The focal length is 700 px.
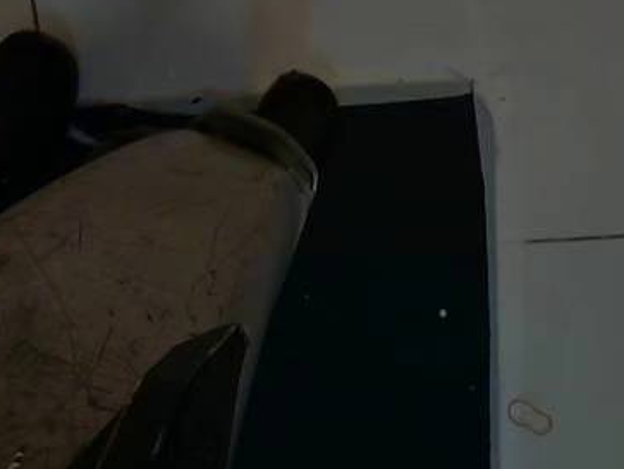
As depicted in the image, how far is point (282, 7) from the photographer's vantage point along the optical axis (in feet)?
2.031

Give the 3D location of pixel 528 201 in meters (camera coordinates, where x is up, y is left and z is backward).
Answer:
(0.032, -0.207, -0.648)

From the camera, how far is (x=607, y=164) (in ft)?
2.107

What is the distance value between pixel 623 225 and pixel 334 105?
30.5 cm

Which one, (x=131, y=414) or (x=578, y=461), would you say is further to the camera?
(x=578, y=461)

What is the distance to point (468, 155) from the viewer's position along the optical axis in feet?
2.094

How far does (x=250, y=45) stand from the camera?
62.4 cm

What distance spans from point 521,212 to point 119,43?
39.2cm

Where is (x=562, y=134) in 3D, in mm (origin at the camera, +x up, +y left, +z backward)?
(95, -237, -637)

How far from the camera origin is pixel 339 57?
62.5 centimetres

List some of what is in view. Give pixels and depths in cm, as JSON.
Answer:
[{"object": "tiled floor", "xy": [602, 48], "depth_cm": 62.3}]

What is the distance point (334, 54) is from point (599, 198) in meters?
0.286

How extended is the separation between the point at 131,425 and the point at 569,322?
2.156ft

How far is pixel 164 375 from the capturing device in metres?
0.090

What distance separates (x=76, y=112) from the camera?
63.6cm

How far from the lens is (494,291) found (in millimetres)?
667

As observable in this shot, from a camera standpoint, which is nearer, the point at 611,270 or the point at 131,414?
the point at 131,414
